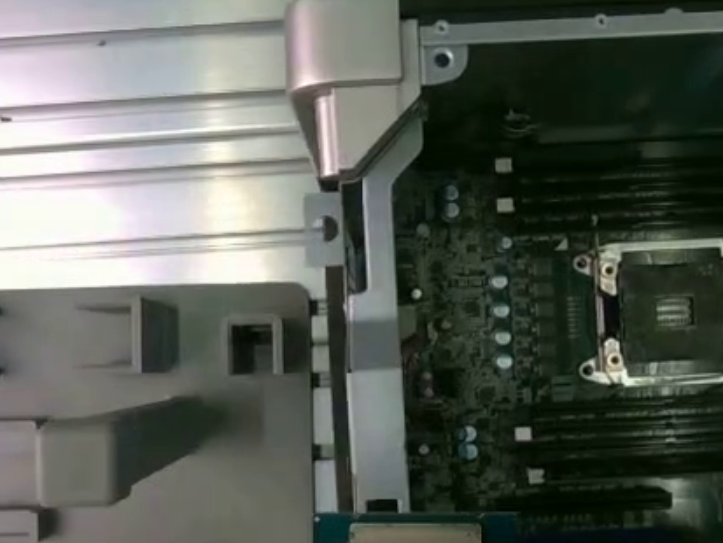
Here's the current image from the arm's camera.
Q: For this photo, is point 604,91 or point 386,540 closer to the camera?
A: point 386,540
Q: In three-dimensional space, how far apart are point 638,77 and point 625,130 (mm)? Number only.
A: 88
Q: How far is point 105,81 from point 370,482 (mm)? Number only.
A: 296
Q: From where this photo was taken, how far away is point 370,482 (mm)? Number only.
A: 207
